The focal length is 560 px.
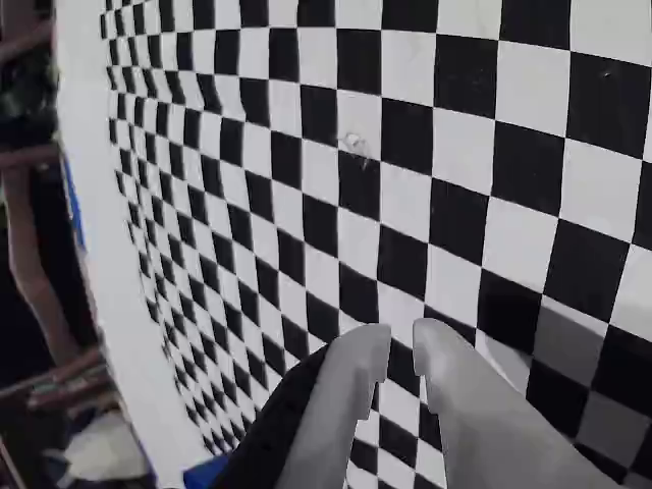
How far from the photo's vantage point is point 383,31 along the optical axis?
0.150 m

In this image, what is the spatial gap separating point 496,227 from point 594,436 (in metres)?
0.065

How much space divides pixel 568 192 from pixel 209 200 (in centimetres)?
18.6

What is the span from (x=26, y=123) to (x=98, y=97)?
2.062ft

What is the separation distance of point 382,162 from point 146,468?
4.400ft

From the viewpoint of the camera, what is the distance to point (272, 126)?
0.205m

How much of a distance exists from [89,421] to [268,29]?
1.347m

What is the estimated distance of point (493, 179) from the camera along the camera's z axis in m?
0.138

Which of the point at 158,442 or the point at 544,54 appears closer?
the point at 544,54

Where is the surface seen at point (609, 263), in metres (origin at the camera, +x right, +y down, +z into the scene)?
(0.056, 0.005, 0.119)

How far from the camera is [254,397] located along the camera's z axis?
0.298 m

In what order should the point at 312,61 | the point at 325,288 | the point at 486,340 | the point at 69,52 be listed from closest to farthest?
1. the point at 486,340
2. the point at 312,61
3. the point at 325,288
4. the point at 69,52

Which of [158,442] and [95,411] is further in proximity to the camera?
[95,411]

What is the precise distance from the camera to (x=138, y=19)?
0.273 metres

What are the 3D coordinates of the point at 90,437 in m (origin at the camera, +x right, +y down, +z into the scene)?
(-0.698, 0.499, 1.163)

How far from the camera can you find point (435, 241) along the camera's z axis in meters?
0.159

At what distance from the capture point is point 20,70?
2.636 feet

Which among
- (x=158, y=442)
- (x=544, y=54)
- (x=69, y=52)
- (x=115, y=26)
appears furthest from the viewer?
(x=158, y=442)

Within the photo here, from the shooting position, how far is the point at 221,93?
0.226 m

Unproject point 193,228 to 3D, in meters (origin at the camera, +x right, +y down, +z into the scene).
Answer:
(-0.093, -0.006, 0.288)

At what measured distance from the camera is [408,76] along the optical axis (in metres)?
0.149

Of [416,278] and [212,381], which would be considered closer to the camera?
[416,278]

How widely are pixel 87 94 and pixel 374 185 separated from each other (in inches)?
13.73
